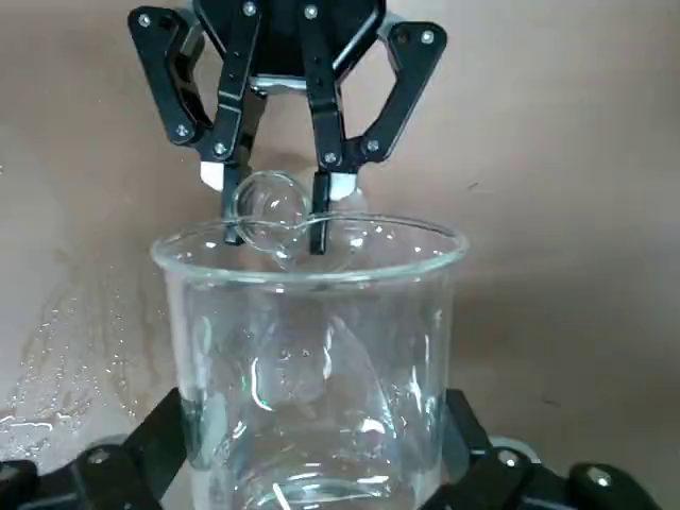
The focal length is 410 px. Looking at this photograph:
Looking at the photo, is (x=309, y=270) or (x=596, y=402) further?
(x=596, y=402)

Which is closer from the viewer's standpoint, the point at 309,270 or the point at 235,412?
the point at 235,412

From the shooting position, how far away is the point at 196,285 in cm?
17.4

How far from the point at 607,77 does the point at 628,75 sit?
0.070ft

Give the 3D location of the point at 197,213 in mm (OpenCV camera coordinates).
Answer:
(-121, -40, 345)

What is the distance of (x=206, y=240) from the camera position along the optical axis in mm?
303

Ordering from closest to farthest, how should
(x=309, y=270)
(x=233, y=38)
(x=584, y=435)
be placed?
(x=233, y=38) → (x=309, y=270) → (x=584, y=435)

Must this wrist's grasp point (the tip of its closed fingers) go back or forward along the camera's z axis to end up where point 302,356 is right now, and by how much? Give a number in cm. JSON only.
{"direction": "forward", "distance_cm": 4.0}

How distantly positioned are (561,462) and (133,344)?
1.269ft

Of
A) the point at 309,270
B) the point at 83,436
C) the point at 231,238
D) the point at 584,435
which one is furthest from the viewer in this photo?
the point at 584,435

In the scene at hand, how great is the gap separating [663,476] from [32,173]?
2.002 feet

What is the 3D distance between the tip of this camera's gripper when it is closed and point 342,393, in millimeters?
49

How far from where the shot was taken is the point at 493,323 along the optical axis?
36.6 centimetres

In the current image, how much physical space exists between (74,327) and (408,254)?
10.94 inches

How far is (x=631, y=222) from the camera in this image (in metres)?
0.381

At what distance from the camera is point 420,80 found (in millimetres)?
161

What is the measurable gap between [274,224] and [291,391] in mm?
78

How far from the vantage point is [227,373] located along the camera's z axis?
6.67 inches

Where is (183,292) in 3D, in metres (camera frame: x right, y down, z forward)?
(-0.066, 0.013, 0.171)

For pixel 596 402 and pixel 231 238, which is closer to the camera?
pixel 231 238

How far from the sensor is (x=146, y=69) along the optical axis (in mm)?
163

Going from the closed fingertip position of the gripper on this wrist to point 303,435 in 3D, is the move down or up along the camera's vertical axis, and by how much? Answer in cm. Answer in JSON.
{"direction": "down", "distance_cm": 2.6}

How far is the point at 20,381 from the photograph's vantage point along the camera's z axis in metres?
0.329

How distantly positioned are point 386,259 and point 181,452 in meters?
0.212

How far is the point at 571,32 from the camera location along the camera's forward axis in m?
0.382

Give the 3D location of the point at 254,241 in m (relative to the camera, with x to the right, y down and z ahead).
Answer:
(-0.042, -0.009, 0.197)

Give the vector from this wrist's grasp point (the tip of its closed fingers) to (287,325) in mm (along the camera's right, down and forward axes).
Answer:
(-17, -20, 38)
